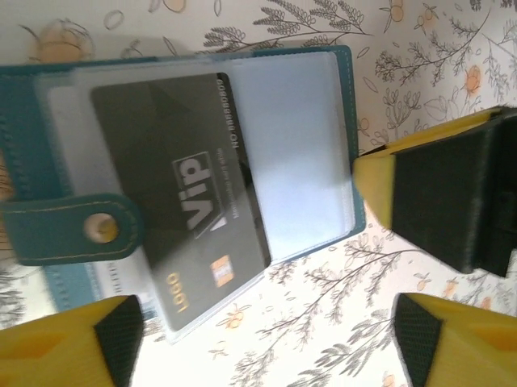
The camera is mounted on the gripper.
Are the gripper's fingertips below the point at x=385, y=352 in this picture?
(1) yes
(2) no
2

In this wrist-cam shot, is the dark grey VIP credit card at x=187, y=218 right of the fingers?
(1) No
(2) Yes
1

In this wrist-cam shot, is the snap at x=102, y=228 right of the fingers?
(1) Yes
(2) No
2

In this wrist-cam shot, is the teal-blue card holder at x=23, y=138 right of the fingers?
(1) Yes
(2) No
2

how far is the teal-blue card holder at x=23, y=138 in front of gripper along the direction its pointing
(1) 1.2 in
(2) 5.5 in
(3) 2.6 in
1

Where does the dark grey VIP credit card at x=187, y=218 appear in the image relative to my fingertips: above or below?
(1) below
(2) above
2

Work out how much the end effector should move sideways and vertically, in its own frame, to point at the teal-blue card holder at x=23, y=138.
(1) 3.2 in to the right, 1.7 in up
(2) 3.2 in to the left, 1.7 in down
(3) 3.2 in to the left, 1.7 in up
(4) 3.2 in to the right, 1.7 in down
3

